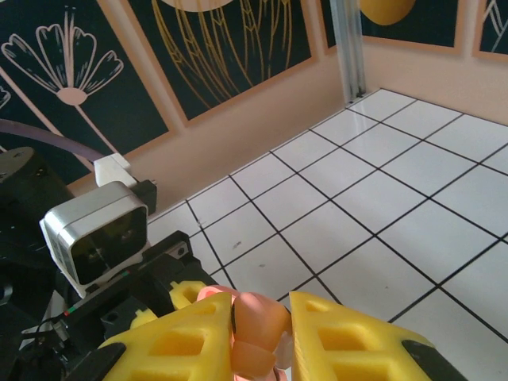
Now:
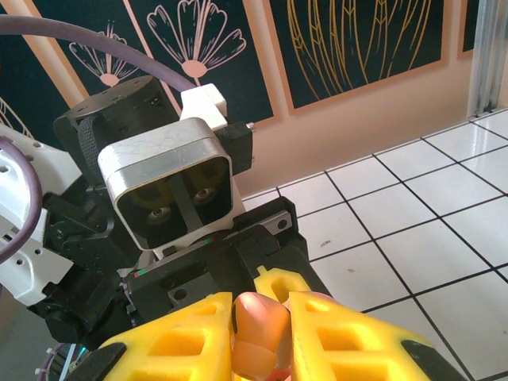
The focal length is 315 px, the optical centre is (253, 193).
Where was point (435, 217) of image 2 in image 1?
[327, 199]
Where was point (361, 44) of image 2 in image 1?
[238, 51]
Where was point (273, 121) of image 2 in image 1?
[170, 136]
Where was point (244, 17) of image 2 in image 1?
[115, 37]
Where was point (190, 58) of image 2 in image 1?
[65, 85]
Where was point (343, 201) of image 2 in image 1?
[248, 201]
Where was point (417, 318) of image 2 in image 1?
[321, 295]
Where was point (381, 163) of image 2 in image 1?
[278, 159]
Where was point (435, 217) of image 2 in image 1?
[327, 200]
